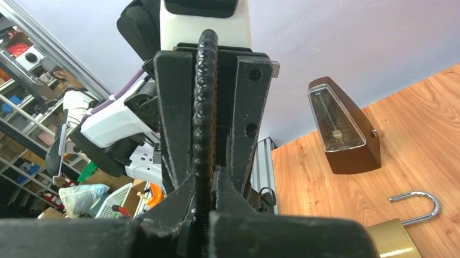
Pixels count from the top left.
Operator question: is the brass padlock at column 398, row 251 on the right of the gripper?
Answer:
Yes
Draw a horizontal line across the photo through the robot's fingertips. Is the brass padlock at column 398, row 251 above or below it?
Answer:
Below
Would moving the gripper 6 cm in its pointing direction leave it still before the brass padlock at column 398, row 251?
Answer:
No
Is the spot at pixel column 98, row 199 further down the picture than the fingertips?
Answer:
Yes
